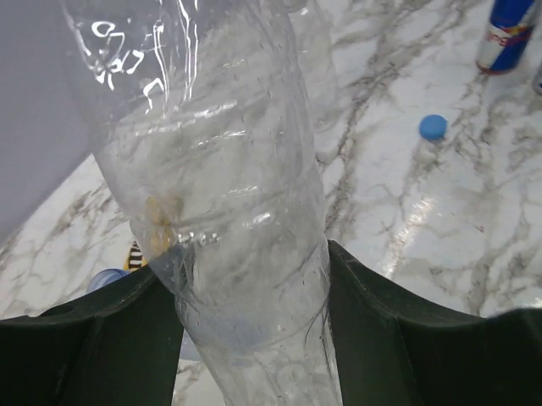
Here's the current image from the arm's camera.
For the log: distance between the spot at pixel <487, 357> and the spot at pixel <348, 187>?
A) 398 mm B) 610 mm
A

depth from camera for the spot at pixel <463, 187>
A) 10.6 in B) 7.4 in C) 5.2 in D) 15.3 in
D

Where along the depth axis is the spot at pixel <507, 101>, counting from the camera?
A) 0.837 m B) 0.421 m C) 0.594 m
B

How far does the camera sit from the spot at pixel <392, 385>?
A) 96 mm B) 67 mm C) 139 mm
B

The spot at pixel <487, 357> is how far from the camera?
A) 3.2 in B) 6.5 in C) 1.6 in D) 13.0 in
C

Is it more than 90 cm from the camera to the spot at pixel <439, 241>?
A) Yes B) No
B

